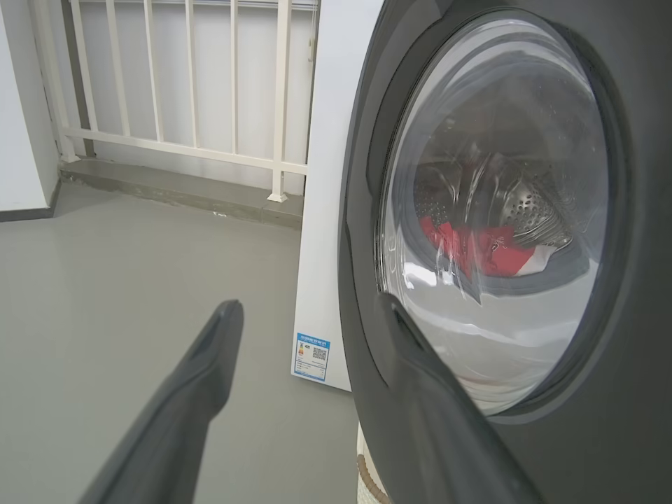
(1) Tell me the depth offset from point (352, 204) to point (61, 50). Report lengths in m.
Solution: 0.640 m
(2) For point (161, 91) and point (82, 426), whose distance to the camera is larger?
Solution: point (161, 91)
(3) What's the distance from my viewpoint to point (340, 409) (m)?
Solution: 0.619 m
(4) Report the depth difference of point (71, 221) with respect to point (220, 452). Report lengths in m.
Solution: 0.540 m
(5) Work out how far point (161, 91) is from point (71, 221). Report lengths in m.
Solution: 0.530 m
(6) Measure how far point (61, 50) and point (220, 452) are from each other. Report lengths in m.
Solution: 1.398 m
